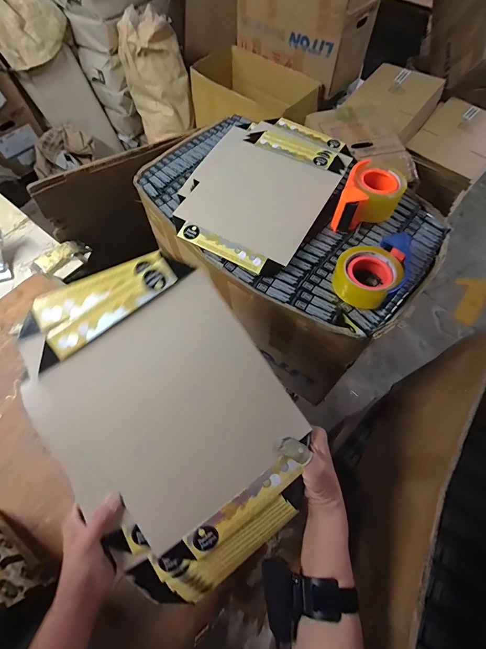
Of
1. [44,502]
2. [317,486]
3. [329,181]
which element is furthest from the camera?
[329,181]

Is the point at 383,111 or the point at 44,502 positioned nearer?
the point at 44,502

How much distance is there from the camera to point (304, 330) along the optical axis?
557mm

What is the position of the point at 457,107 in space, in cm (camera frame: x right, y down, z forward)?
(123.4, -124.3, 175.3)

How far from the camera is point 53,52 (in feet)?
5.60

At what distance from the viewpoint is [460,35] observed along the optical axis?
1.79m

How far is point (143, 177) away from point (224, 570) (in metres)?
0.71

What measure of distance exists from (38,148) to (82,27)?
2.275 ft

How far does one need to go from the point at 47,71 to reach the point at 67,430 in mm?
2270

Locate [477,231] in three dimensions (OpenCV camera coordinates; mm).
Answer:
(1660, -655, 2164)

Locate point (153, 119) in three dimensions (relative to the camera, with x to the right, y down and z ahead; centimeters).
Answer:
(-56.9, -129.5, 193.5)

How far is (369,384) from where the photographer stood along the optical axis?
1.55 meters

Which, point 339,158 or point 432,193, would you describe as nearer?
point 339,158

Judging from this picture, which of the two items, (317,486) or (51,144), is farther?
(51,144)

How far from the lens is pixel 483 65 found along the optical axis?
165.5cm

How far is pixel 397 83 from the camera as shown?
1.70m

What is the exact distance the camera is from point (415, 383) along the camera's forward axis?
2.460ft

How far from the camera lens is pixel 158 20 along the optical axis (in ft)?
5.09

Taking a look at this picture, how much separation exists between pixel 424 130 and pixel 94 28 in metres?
1.88

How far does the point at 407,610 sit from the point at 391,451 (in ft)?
1.12

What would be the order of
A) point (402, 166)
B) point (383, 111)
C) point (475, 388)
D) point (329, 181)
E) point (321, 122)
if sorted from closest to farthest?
1. point (475, 388)
2. point (329, 181)
3. point (402, 166)
4. point (321, 122)
5. point (383, 111)

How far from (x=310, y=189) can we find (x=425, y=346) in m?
1.44

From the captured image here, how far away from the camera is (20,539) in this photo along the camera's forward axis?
0.50 meters
